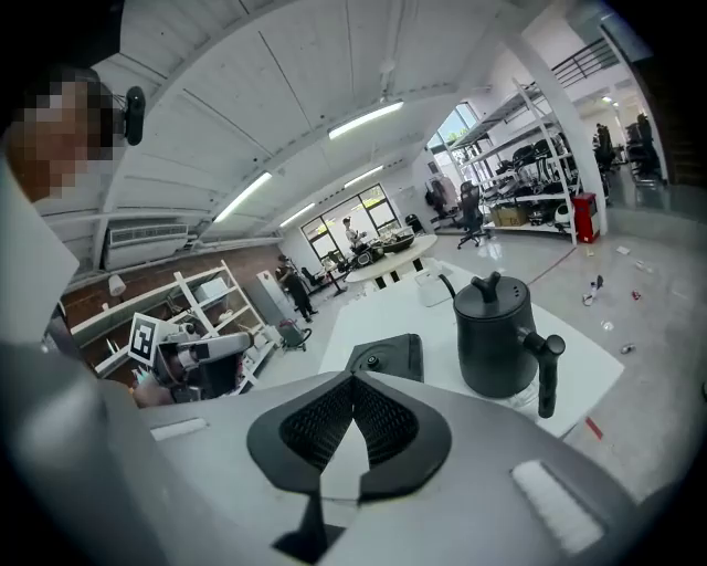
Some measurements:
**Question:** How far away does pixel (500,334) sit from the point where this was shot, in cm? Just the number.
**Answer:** 15.2

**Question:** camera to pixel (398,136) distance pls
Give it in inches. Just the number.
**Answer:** 122.3

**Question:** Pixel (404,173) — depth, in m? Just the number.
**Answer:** 4.660

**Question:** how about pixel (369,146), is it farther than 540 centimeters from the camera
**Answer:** No.

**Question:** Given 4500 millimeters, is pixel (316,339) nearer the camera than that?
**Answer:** Yes.

